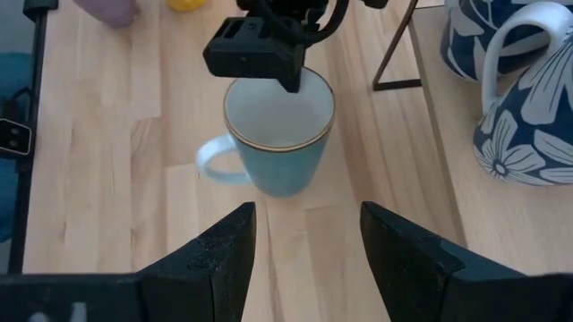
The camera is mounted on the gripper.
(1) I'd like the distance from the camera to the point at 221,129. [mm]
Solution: 411 mm.
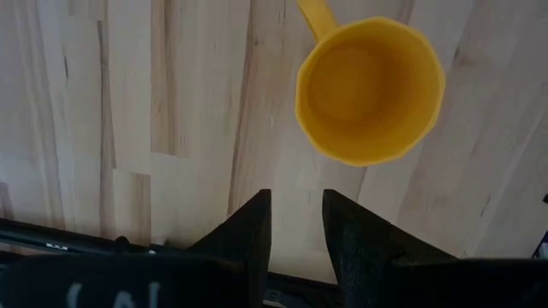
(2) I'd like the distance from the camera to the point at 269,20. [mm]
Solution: 248 mm.
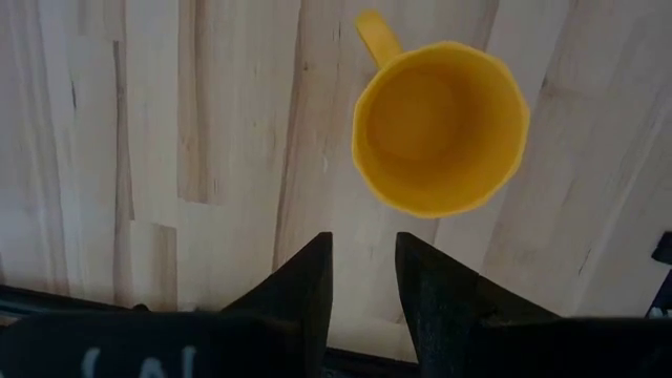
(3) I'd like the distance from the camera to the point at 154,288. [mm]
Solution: 336 mm.
